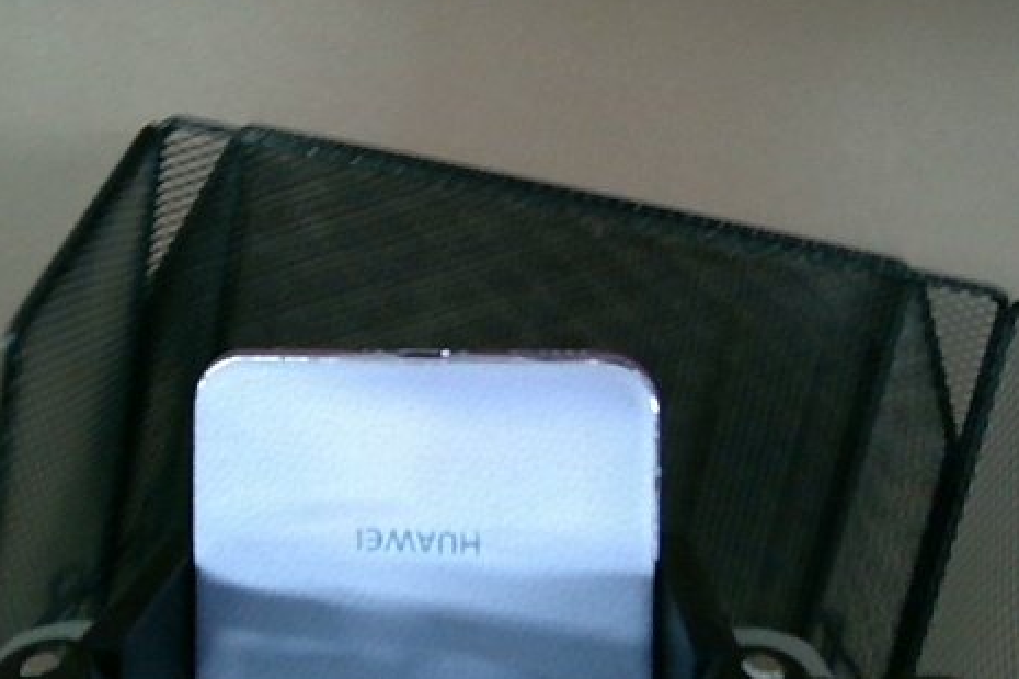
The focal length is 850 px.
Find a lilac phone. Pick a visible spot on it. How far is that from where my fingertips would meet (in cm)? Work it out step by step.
Where the fingertips would meet: pixel (436, 563), depth ≈ 16.4 cm
Lilac phone: pixel (426, 537), depth ≈ 13.2 cm
Ahead = object depth − fingertip depth = 13.2 − 16.4 = -3.2 cm
Right of the fingertips ≈ 0.1 cm
Down from the fingertips ≈ -1.6 cm
Straight-line distance = √(ahead² + right² + down²) = √((-3.2)² + 0.1² + (-1.6)²) = 3.6 cm
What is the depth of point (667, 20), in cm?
29.3
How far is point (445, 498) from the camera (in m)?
0.132
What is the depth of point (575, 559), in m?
0.132
